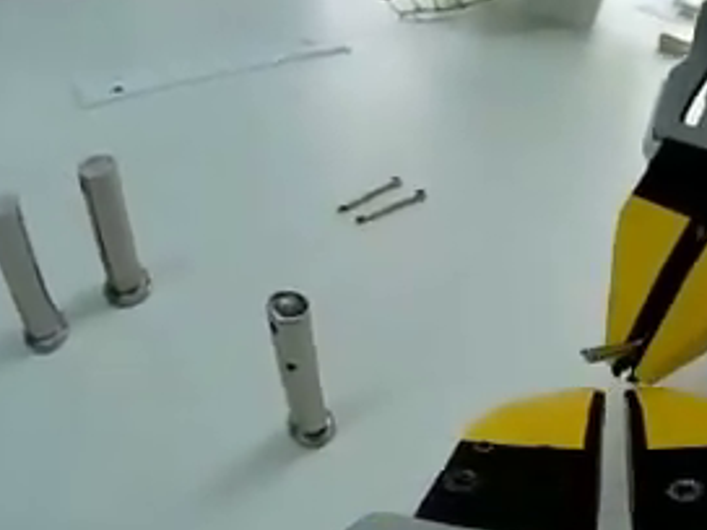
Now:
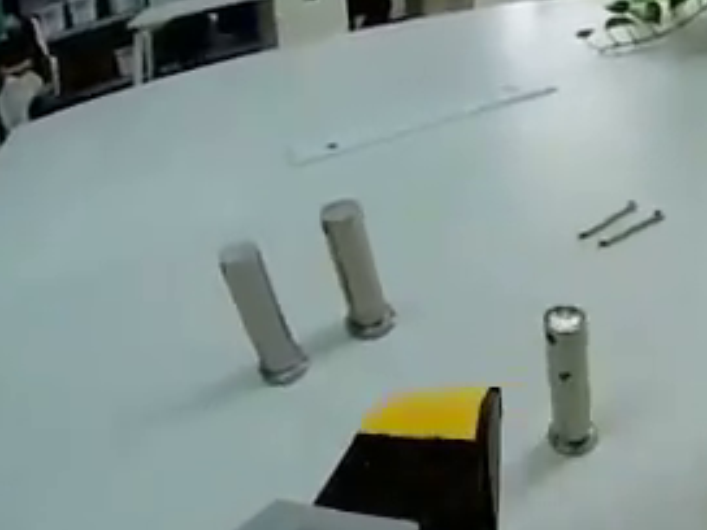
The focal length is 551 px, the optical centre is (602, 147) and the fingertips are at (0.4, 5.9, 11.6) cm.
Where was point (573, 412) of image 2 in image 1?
[306, 403]
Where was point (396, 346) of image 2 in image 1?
[150, 316]
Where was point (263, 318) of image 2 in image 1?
[24, 279]
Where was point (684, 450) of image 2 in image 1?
[435, 449]
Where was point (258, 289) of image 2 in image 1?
[18, 247]
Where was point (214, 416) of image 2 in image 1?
out of view
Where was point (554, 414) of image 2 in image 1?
[290, 403]
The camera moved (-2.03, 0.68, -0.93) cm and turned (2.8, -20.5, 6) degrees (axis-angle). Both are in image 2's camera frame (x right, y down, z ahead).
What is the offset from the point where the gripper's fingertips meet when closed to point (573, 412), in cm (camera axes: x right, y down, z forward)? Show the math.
Same point in image 1: (306, 403)
Lens distortion: too large to triangulate
Depth ≈ 17.5 cm
Right of the camera ≈ -1.0 cm
Down from the camera ≈ 9.2 cm
Offset = (right, down, depth) - fingertips = (-1.0, 9.2, 17.5) - (0.4, 5.9, 11.6) = (-1.4, 3.3, 5.9) cm
Between the fingers? no
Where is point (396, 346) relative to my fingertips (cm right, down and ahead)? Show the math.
Same point in image 1: (150, 316)
Lens distortion: too large to triangulate
Depth ≈ 23.0 cm
Right of the camera ≈ -9.5 cm
Down from the camera ≈ 9.2 cm
Offset = (right, down, depth) - fingertips = (-9.5, 9.2, 23.0) - (0.4, 5.9, 11.6) = (-9.9, 3.3, 11.4) cm
Between the fingers? no
